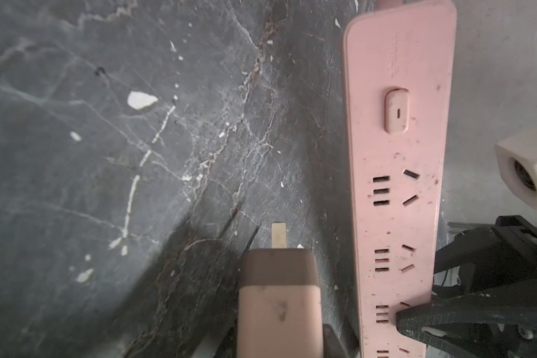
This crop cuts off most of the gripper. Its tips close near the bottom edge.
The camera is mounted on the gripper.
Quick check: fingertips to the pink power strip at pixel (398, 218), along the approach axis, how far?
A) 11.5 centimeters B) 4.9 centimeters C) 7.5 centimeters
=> B
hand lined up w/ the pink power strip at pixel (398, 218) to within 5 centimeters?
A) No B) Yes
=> A
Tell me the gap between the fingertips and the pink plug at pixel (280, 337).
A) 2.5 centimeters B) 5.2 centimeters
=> A
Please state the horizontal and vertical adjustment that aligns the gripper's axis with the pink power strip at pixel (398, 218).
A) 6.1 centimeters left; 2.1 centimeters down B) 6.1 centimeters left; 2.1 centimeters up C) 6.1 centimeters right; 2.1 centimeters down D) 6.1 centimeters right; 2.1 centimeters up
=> D
